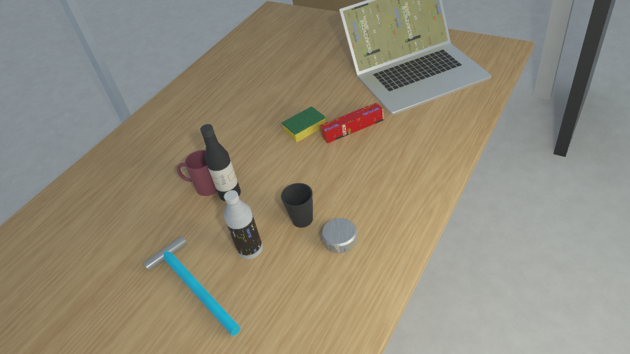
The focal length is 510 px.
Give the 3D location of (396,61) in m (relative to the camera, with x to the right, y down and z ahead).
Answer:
(0.271, -0.386, 1.708)

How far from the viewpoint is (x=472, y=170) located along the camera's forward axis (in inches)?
53.33

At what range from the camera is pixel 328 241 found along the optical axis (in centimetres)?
118.7

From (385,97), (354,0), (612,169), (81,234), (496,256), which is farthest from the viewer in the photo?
(354,0)

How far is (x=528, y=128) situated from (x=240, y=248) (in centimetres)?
195.4

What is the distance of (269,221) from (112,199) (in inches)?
18.72

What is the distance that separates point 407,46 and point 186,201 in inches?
34.86

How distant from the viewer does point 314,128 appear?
1512mm

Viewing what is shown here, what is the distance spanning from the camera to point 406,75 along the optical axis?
5.394ft

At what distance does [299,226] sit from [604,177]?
173.1 cm

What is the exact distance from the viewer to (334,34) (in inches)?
75.24

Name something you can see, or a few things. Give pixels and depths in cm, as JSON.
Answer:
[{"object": "mug", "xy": [198, 175], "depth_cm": 133.9}, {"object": "bottle", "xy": [219, 164], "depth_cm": 127.2}, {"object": "sponge", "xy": [304, 123], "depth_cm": 150.2}, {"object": "box", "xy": [351, 122], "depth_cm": 147.0}]

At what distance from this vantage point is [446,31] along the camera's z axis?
1.734 meters

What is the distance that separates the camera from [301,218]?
1240mm

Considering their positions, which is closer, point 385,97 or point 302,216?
point 302,216

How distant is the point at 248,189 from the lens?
1389mm

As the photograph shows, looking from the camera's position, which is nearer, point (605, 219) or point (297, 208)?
point (297, 208)

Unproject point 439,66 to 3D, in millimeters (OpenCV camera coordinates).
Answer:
(401, -358, 1656)
